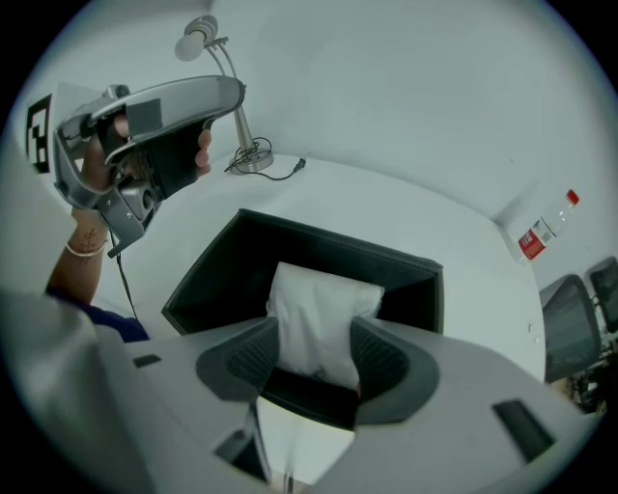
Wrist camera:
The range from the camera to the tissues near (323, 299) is 0.10 meters.
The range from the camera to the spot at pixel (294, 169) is 0.37 meters.
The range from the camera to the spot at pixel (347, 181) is 0.34 meters.
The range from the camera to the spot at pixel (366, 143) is 0.34 meters.
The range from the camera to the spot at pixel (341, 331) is 0.10 meters.
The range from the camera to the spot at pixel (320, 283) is 0.11 meters.
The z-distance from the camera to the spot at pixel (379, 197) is 0.30 meters.
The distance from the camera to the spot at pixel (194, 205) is 0.34 meters.
